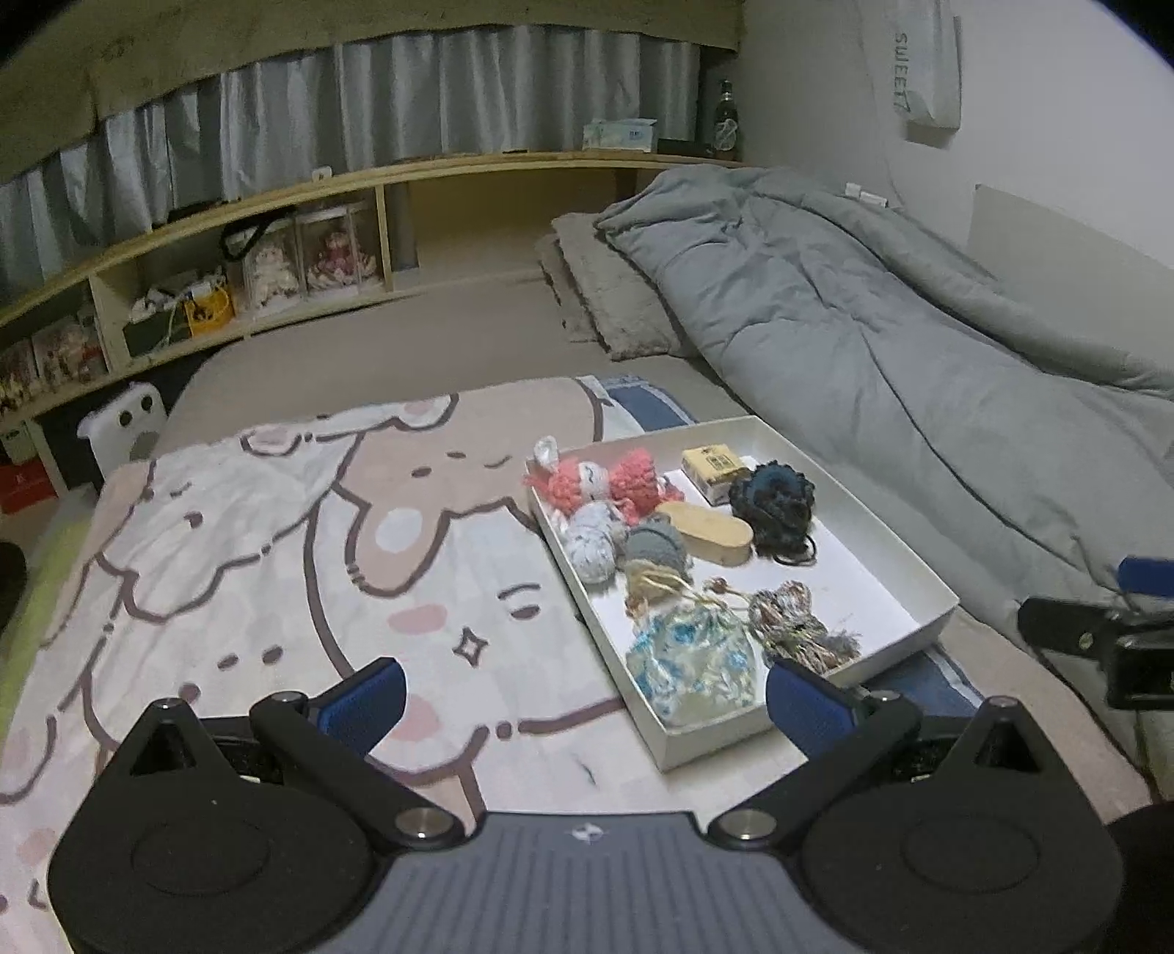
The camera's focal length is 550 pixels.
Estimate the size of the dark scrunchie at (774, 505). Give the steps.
Actual size ≈ 8.8 cm
Opposite edges: (771, 461), (771, 558)
Apparent size = 558 - 461 = 97 px
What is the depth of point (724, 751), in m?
0.322
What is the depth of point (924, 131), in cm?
71.7
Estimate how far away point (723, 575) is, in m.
0.443
